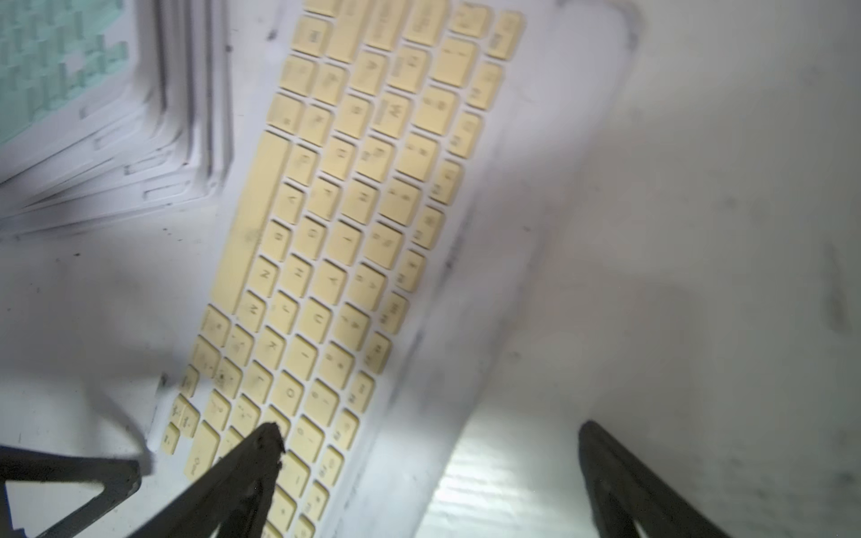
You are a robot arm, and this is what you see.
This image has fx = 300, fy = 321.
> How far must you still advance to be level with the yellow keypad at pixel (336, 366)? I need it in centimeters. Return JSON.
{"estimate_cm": 3.6}
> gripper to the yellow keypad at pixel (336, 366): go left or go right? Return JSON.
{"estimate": "left"}
